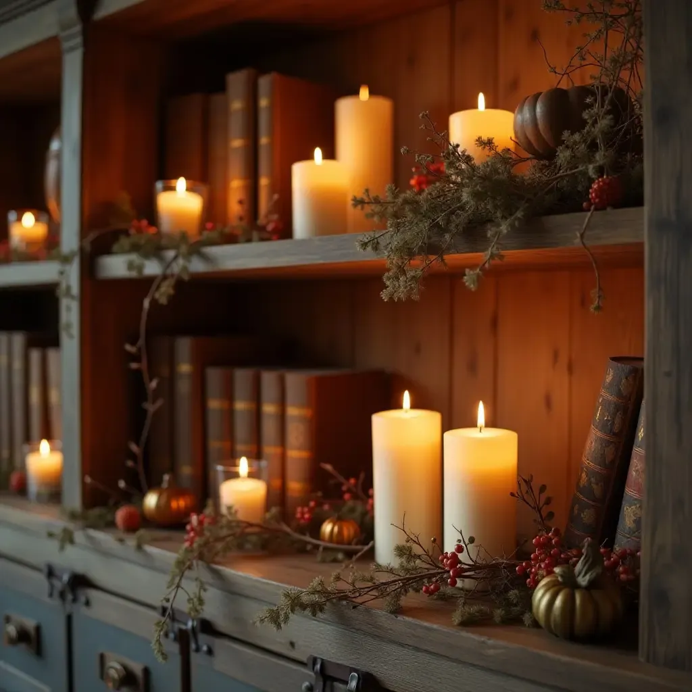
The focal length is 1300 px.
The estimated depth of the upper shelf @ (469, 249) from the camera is 4 ft.
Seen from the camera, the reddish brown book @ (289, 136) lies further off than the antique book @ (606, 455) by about 1 ft.
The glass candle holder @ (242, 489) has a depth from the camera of 6 ft.
